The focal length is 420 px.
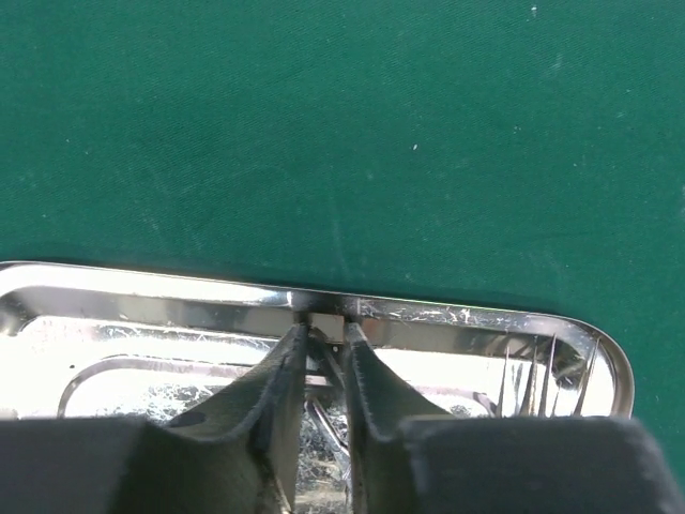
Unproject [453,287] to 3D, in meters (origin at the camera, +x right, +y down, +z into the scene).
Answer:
(0.038, 0.010, 0.152)

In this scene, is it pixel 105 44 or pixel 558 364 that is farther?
pixel 558 364

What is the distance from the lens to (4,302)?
0.143 metres

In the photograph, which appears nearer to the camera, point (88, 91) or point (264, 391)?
point (264, 391)

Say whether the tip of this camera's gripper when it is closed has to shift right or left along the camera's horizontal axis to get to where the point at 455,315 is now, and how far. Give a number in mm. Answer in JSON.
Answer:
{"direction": "right", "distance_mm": 47}

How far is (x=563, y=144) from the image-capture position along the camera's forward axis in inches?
5.70

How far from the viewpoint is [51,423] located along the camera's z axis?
0.110ft

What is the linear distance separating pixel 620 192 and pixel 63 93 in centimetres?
19.3

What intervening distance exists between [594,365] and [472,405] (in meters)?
0.048

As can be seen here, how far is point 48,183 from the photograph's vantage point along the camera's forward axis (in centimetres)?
13.8

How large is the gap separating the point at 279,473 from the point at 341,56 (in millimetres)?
122

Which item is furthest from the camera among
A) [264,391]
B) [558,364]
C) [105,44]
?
[558,364]

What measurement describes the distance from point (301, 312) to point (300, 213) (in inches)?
1.38

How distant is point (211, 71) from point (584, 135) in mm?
129

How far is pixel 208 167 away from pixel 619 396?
173mm

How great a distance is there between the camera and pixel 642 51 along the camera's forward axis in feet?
0.461

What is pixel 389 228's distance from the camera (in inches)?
5.78

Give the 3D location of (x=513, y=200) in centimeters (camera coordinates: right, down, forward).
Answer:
(5.8, -2.1, 14.7)

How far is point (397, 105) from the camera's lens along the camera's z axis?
140 millimetres

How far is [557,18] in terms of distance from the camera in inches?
5.41

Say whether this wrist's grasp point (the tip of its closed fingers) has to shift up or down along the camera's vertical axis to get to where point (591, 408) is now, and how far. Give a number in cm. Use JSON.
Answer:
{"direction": "down", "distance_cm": 3.3}

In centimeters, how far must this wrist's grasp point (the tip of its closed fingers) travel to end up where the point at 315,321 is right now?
0.6

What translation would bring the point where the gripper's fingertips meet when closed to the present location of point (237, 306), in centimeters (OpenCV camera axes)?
(-3.2, -0.8, 0.0)

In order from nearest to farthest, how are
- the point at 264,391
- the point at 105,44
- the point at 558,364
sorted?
the point at 264,391 → the point at 105,44 → the point at 558,364

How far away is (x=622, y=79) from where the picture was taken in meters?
0.142

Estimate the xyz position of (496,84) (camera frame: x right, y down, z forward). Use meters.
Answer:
(0.050, -0.060, 0.140)

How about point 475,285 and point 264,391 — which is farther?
point 475,285
